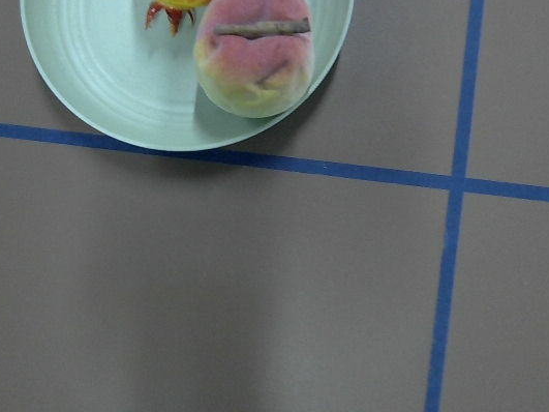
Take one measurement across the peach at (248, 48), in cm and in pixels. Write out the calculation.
True size: about 7.0 cm
Endpoints: (193, 54), (311, 43)
Apparent size = sqrt((311 - 193)^2 + (54 - 43)^2) = 119 px
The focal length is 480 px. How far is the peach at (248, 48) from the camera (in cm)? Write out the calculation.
Distance = focal length * true size / apparent size = 480 * 7.0 / 119 = 28.2 cm
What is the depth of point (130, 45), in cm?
34.7
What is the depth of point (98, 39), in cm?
34.6
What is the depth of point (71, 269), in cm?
34.3
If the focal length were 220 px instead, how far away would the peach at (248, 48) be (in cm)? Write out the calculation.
Distance = focal length * true size / apparent size = 220 * 7.0 / 119 = 12.9 cm
